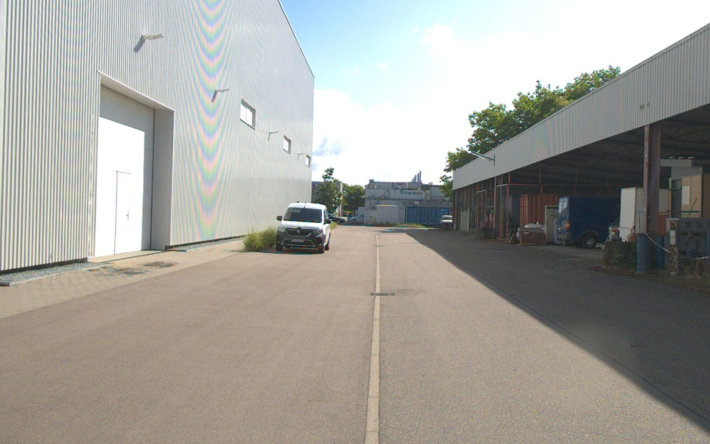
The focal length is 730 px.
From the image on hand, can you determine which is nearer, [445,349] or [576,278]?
[445,349]

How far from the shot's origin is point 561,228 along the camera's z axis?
33.7 meters

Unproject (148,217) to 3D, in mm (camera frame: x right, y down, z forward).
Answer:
(-6670, -133, 23764)

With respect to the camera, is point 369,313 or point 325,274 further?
point 325,274

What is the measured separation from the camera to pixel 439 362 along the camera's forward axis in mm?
7709

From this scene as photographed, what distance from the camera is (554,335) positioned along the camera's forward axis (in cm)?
917

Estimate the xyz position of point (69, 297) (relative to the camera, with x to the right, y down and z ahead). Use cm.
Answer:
(-451, 114, 1171)

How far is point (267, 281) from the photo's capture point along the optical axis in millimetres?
16047

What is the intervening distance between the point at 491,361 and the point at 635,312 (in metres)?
4.47

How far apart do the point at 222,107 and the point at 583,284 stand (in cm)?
1983

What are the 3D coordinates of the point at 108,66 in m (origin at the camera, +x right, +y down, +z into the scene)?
(-6.10, -3.67, 18.17)

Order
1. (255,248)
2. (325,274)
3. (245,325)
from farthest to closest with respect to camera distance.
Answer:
(255,248)
(325,274)
(245,325)

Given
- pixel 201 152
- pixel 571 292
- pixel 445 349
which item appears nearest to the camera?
pixel 445 349

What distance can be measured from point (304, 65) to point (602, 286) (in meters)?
51.5

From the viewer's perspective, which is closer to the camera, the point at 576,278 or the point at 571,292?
the point at 571,292

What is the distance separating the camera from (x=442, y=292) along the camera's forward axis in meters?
14.8

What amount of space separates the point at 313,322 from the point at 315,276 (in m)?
7.47

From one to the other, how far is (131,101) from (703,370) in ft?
60.9

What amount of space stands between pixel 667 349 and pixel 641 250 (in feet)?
36.2

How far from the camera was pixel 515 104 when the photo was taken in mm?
78524

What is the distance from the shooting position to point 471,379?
6758mm

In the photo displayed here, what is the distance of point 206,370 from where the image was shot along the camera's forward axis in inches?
275

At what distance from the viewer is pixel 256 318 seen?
10.5 meters
